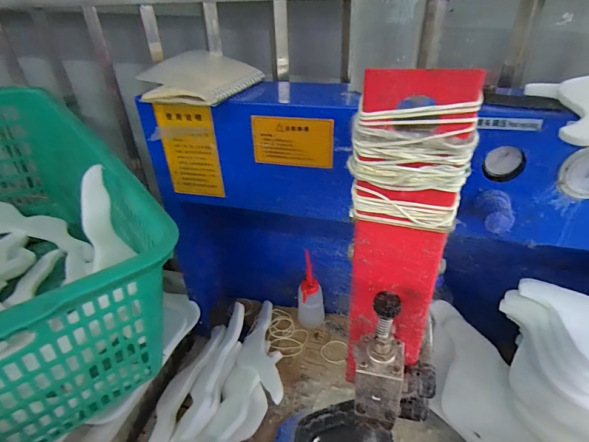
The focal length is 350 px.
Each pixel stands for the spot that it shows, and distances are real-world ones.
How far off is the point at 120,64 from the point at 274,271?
493 mm

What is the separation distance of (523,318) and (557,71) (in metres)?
0.387

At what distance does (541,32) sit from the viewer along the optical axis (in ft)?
1.704

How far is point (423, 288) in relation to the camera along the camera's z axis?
24.9 cm

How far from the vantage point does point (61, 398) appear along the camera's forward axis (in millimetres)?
362

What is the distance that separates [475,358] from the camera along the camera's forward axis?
514mm

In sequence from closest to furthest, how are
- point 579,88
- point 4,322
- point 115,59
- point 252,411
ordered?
point 4,322, point 579,88, point 252,411, point 115,59

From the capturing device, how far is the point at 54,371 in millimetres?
335

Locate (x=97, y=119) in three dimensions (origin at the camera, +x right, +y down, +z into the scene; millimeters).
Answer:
(-414, -213, 734)

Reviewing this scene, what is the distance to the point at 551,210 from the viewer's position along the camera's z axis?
385 millimetres

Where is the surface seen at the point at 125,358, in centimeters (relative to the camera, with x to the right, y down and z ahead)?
(-19.6, 15.8, 40.3)

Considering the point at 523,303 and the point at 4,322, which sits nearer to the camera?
the point at 4,322

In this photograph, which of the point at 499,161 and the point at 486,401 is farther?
the point at 486,401

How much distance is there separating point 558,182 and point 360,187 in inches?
10.82

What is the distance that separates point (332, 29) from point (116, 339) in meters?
0.518

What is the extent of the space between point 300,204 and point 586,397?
0.378m

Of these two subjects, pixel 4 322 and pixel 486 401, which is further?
pixel 486 401

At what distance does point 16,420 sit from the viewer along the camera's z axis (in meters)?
0.332

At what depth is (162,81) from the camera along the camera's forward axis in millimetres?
411

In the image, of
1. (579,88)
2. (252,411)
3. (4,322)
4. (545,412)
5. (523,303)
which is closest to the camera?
(4,322)

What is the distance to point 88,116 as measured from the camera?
702 mm

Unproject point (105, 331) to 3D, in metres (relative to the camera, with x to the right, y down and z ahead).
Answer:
(-0.193, 0.112, 0.355)

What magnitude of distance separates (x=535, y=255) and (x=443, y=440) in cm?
31.2
